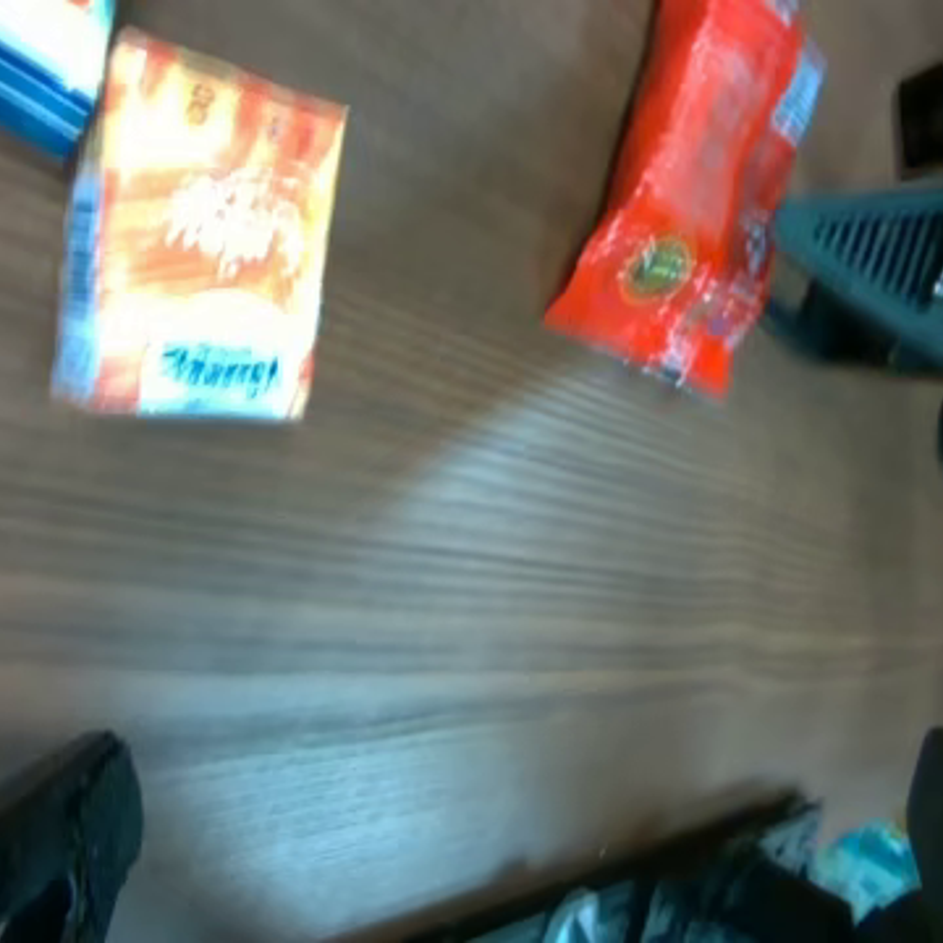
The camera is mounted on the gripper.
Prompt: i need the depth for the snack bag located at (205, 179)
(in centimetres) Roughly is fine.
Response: Roughly 18 centimetres from the viewpoint.

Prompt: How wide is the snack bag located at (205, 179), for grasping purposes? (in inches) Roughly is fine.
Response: 2 inches or so.

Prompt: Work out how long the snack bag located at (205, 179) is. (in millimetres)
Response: 75 millimetres.

